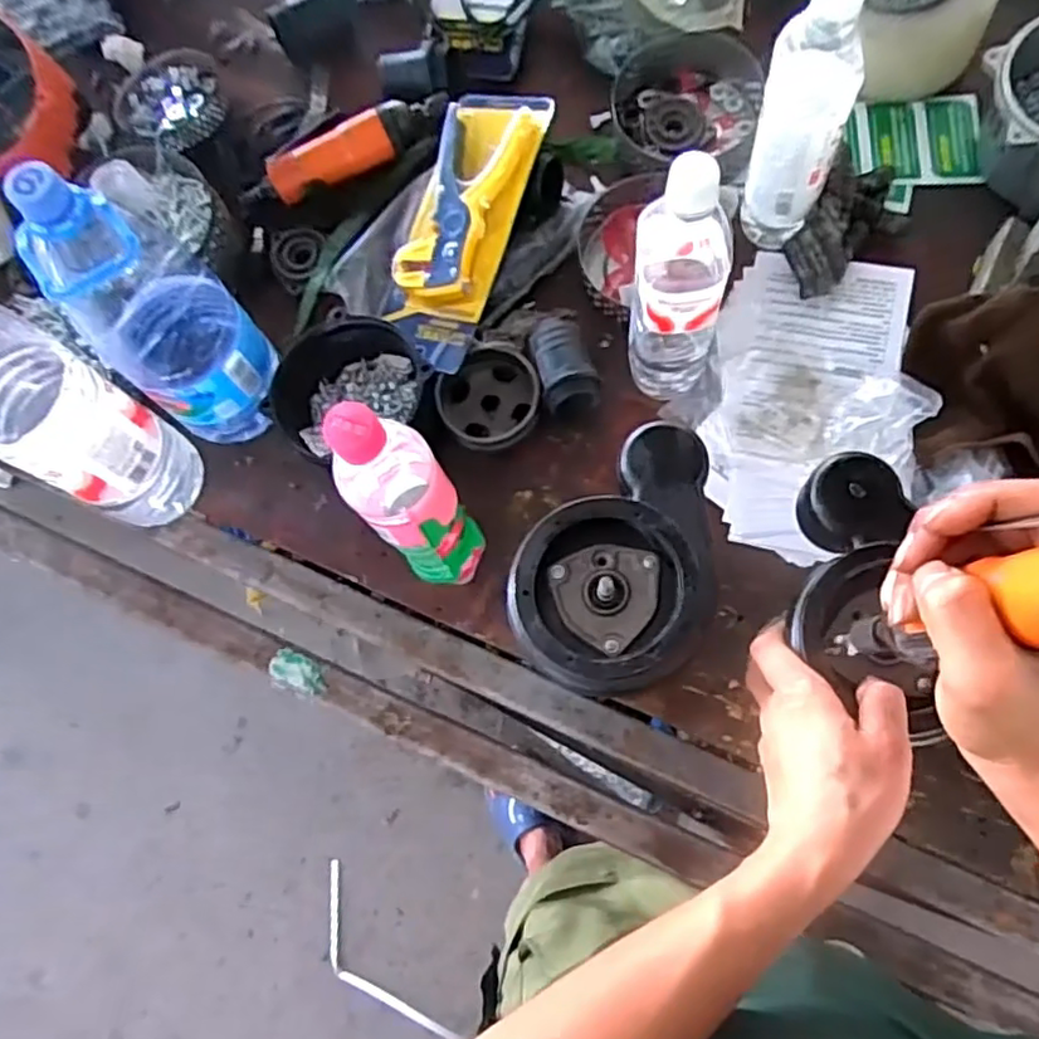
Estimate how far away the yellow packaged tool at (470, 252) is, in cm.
64.2
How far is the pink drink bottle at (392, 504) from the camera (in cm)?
51.6
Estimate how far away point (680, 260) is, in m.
0.52
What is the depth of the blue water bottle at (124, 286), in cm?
55.7
